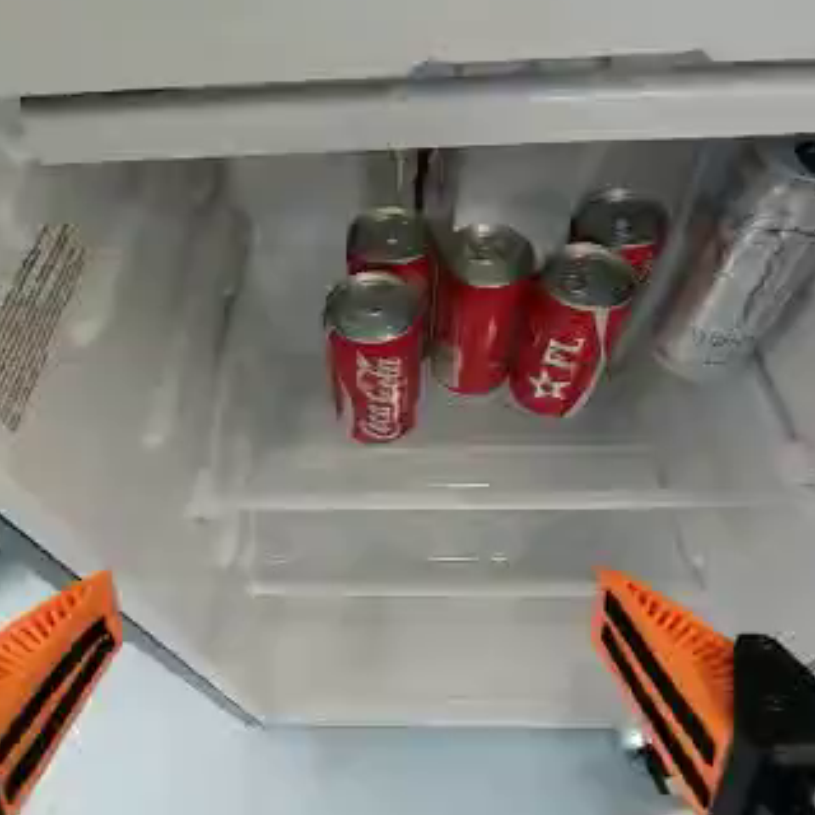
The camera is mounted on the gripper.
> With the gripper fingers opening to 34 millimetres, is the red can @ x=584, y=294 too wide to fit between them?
yep
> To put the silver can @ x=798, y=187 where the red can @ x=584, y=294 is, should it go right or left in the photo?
left
